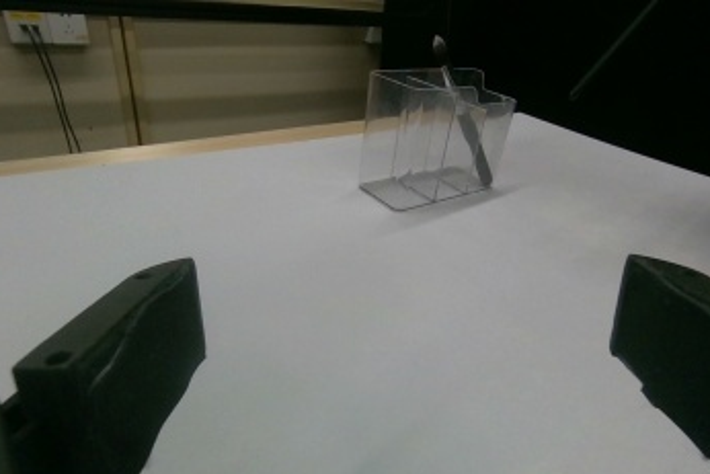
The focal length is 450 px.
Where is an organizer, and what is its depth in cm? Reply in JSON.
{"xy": [438, 117], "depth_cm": 34.1}
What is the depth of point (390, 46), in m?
1.38
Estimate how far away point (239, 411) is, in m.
0.19
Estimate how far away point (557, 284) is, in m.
0.30
